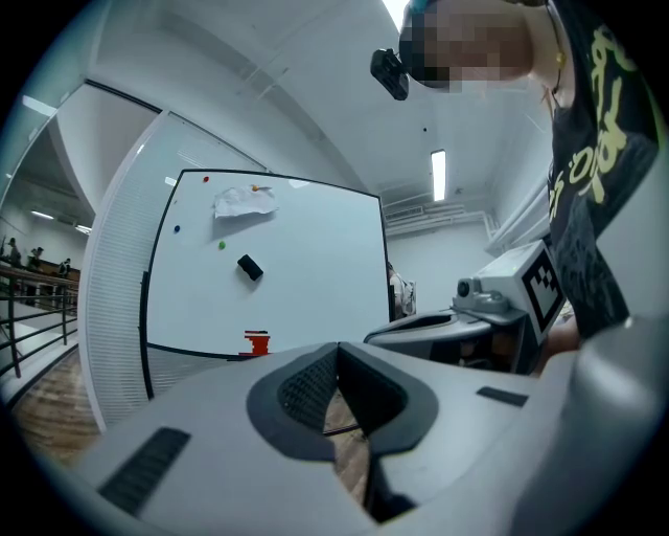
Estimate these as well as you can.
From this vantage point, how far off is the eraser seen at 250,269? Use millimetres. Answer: 541
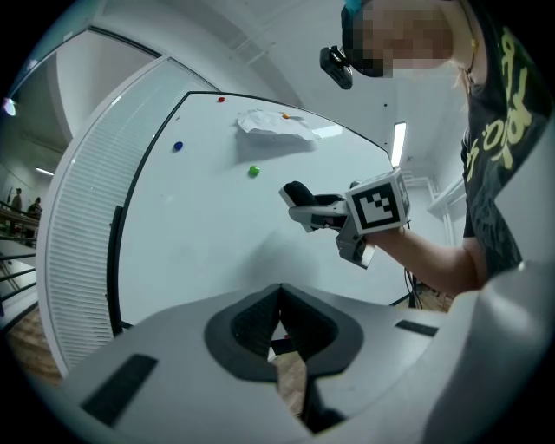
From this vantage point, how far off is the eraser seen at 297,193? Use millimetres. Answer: 240
